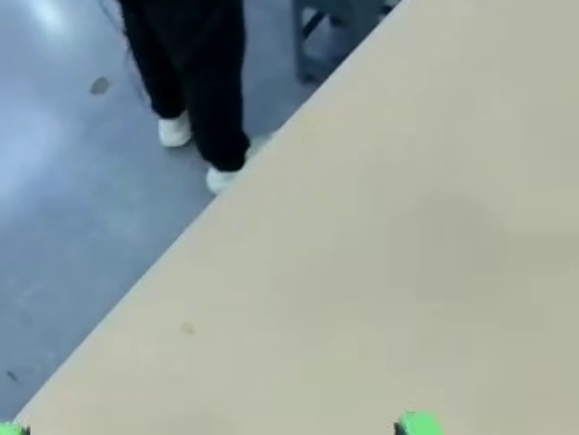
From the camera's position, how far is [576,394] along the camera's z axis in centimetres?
67.0

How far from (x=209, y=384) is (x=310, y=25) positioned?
150.6cm

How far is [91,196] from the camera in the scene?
2.08 meters

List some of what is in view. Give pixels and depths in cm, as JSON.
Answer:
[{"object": "beige table", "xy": [448, 229], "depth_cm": 80.1}]

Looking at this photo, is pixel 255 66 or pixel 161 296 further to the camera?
pixel 255 66

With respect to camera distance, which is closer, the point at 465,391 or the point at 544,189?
the point at 465,391

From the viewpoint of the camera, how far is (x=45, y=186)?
7.026 ft

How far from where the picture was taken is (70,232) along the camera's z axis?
2019 millimetres

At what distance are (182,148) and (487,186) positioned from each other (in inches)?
56.15

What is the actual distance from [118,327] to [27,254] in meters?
1.36

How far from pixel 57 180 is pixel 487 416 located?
1.82 m

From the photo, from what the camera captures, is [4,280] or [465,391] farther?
[4,280]

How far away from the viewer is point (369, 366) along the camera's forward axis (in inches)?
28.79

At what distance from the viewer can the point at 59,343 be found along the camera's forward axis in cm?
181.8

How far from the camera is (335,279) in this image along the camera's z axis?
31.26 inches

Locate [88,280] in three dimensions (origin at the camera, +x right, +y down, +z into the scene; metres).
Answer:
(-0.615, 0.192, 1.910)

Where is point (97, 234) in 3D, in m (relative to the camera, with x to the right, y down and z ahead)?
(-0.609, 0.051, 1.993)

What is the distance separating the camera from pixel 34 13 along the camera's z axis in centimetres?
269.0
